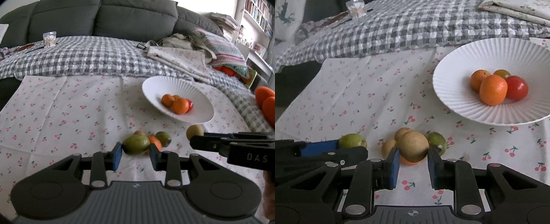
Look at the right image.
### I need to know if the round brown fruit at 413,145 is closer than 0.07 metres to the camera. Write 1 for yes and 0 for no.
0

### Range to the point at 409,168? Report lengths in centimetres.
Looks like 25.0 centimetres.

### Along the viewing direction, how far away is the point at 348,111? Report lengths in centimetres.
Roughly 38.4 centimetres from the viewpoint.

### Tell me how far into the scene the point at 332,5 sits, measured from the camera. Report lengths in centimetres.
About 108.1 centimetres from the camera.

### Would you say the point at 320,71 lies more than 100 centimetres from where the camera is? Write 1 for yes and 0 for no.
0

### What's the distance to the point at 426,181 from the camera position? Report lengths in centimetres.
Close to 22.9 centimetres.

